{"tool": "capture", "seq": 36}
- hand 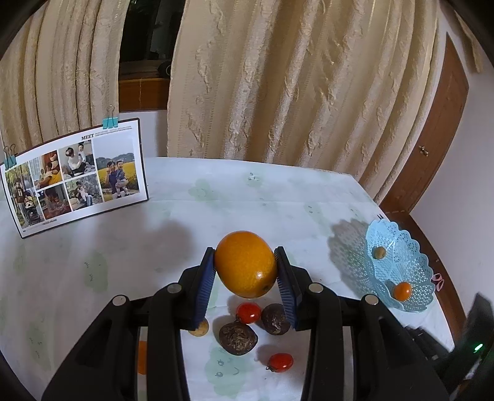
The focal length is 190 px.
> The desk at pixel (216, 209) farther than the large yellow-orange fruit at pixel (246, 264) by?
~23.3 centimetres
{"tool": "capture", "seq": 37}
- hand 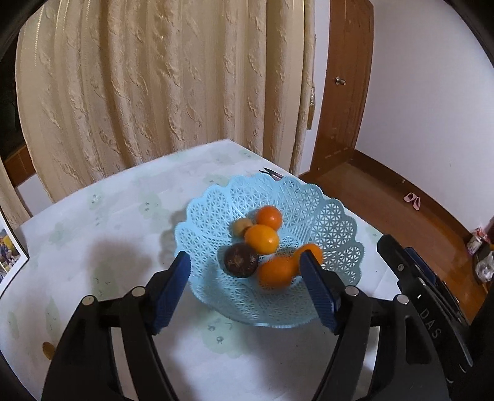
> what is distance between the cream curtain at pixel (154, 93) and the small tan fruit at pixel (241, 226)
~55.0 centimetres
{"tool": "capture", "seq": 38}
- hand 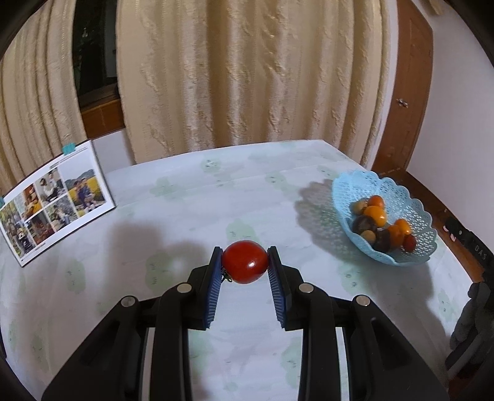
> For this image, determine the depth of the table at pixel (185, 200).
~32.8 centimetres
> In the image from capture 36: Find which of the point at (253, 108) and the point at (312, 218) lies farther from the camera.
the point at (253, 108)
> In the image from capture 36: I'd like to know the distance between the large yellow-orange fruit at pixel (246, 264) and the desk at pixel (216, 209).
~23.9 centimetres
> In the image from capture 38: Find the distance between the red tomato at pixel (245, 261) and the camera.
~10.8 centimetres
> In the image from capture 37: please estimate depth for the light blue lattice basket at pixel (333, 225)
~23.9 centimetres
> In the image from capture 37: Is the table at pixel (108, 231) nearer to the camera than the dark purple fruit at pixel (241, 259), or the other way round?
the dark purple fruit
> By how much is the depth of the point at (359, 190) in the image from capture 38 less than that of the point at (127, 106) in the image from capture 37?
8.5 centimetres
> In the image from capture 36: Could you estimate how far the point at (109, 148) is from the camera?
~23.4 centimetres
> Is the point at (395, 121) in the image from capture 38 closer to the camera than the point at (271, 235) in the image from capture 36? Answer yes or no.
no
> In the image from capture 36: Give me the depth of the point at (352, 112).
~64.3 centimetres
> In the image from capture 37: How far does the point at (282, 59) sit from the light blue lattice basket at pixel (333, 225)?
~76.6 centimetres
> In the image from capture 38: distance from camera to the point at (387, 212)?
~30.1 centimetres
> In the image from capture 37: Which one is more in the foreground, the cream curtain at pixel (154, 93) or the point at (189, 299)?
the point at (189, 299)
